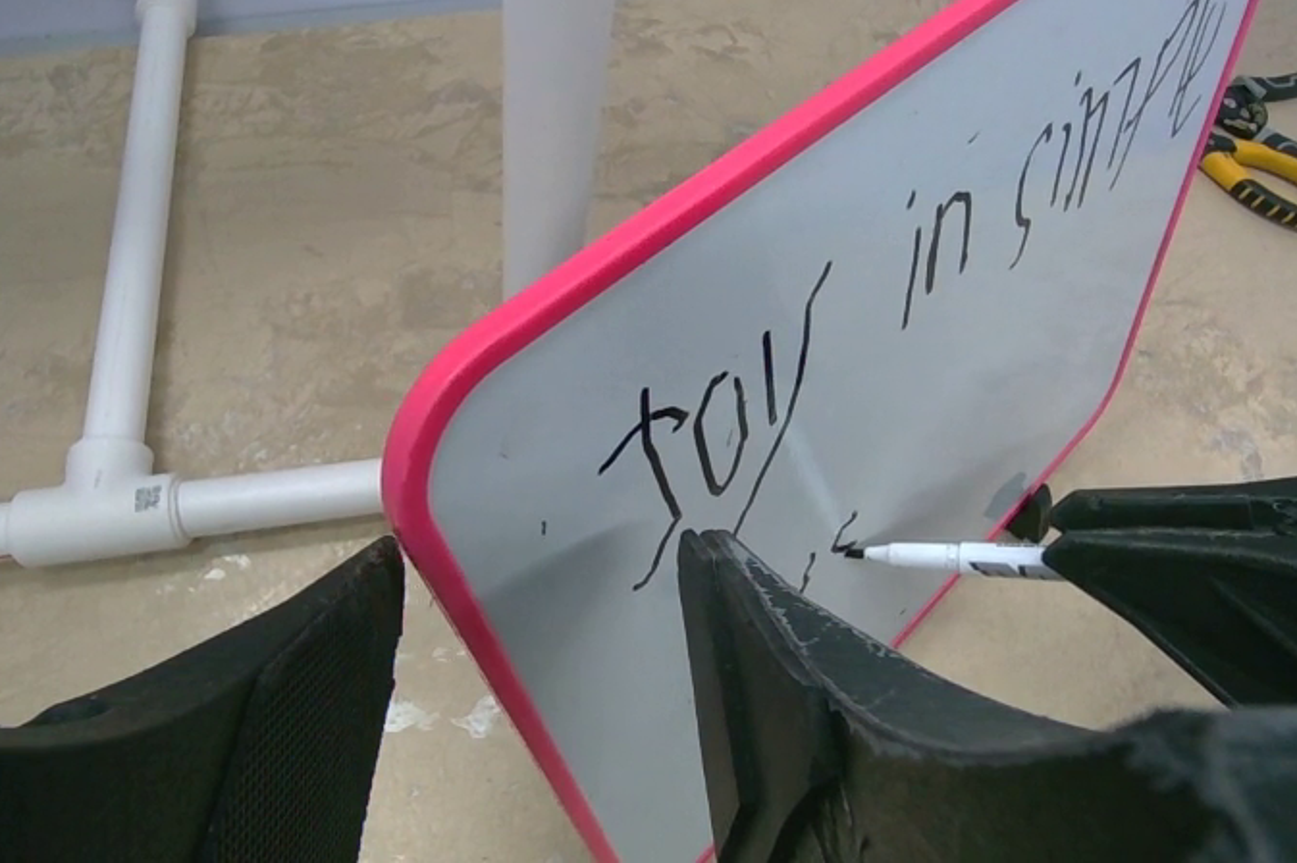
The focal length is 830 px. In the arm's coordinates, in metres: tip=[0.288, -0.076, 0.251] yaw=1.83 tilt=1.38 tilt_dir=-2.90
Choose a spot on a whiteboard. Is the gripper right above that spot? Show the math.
Whiteboard: pixel (806, 370)
Where the gripper would land: (555, 543)
Gap right in the image ≈ 0.056 m
Gap up in the image ≈ 0.046 m
Image right, in the arm's axes = (cos(yaw), sin(yaw)) = (cos(1.83), sin(1.83)) = (-0.256, 0.967)
Image up, in the arm's axes = (-sin(yaw), cos(yaw)) = (-0.967, -0.256)
Move = gap right × image right + gap up × image up = 0.056 × (-0.256, 0.967) + 0.046 × (-0.967, -0.256) = (-0.059, 0.042) m
Goal = tip + move = (0.288, -0.076) + (-0.059, 0.042) = (0.229, -0.034) m
Distance to move = √((-0.059)² + 0.042²) = 0.072 m
Lined up (within 0.02 m)? 0.072 ≥ 0.02, so no
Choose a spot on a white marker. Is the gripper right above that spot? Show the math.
White marker: pixel (993, 559)
Where the gripper would land: (555, 543)
Gap right in the image ≈ 0.136 m
Gap up in the image ≈ 0.032 m
Image right, in the arm's axes = (cos(yaw), sin(yaw)) = (cos(1.83), sin(1.83)) = (-0.256, 0.967)
Image up, in the arm's axes = (-sin(yaw), cos(yaw)) = (-0.967, -0.256)
Move = gap right × image right + gap up × image up = 0.136 × (-0.256, 0.967) + 0.032 × (-0.967, -0.256) = (-0.066, 0.123) m
Goal = tip + move = (0.288, -0.076) + (-0.066, 0.123) = (0.222, 0.047) m
Distance to move = √((-0.066)² + 0.123²) = 0.140 m
Lined up (within 0.02 m)? 0.140 ≥ 0.02, so no
